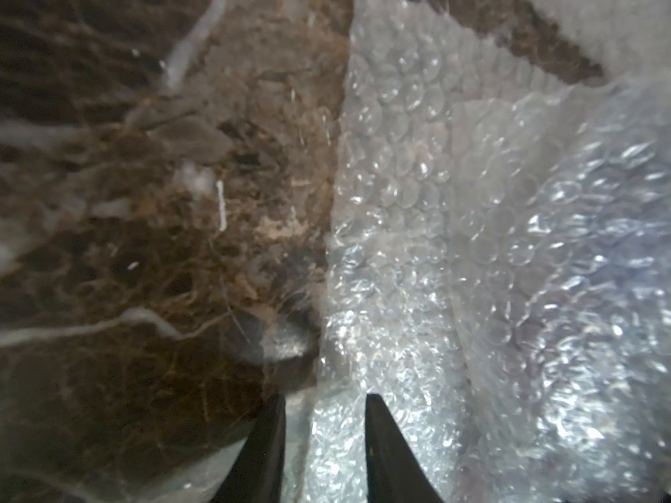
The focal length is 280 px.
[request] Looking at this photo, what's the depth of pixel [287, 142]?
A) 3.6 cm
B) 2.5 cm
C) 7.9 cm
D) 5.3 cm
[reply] C) 7.9 cm
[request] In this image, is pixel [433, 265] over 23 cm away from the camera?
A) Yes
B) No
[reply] B) No
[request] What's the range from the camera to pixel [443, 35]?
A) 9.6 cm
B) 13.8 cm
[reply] A) 9.6 cm
